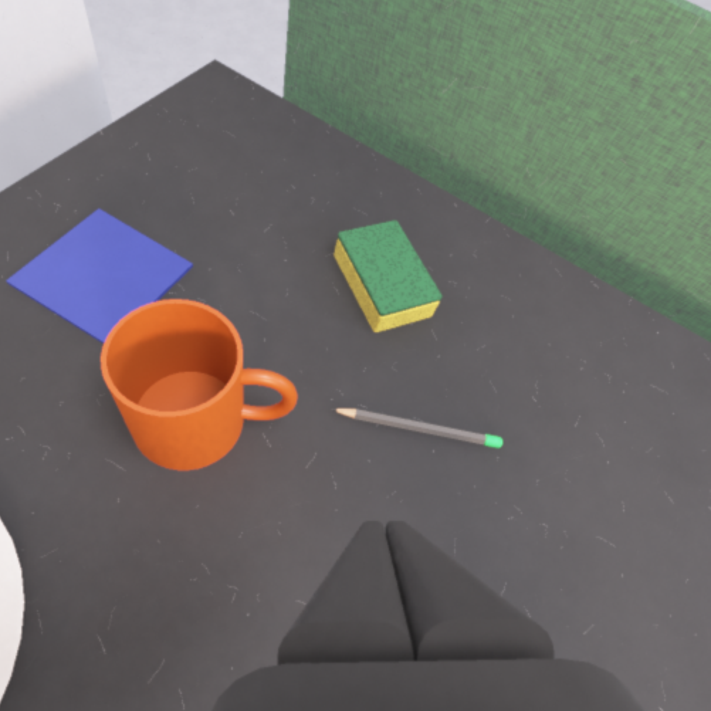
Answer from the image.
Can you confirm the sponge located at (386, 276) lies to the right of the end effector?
Yes
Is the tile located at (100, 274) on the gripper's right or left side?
Left
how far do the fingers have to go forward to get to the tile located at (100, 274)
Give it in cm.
~29.8 centimetres
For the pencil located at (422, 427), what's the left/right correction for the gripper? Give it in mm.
48 millimetres to the right
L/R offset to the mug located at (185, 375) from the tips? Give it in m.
0.134 metres to the left
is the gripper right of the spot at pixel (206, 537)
Yes
